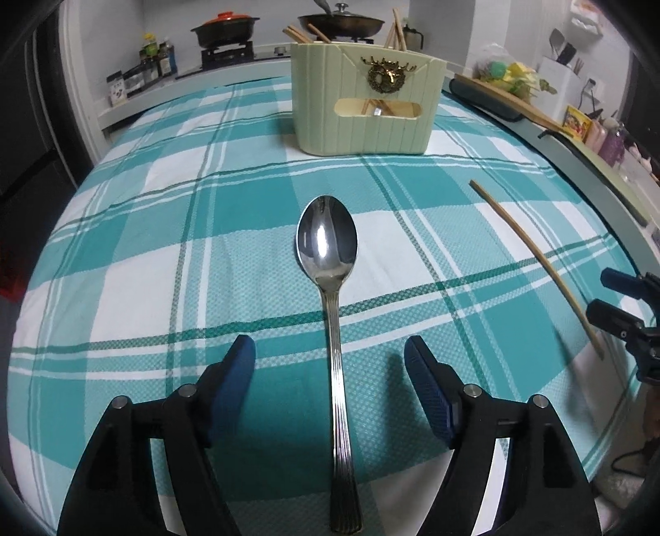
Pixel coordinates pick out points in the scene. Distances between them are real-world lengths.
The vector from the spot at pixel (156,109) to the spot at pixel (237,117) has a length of 36 centimeters.
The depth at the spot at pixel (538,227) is 21 centimeters.
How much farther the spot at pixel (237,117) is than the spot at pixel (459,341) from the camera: 20 centimeters.
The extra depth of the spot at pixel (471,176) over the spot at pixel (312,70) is 7 centimeters.
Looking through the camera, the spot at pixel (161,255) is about 17 centimeters away.
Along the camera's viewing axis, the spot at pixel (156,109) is 44 centimeters out.
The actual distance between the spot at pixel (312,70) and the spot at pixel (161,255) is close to 20 centimeters.
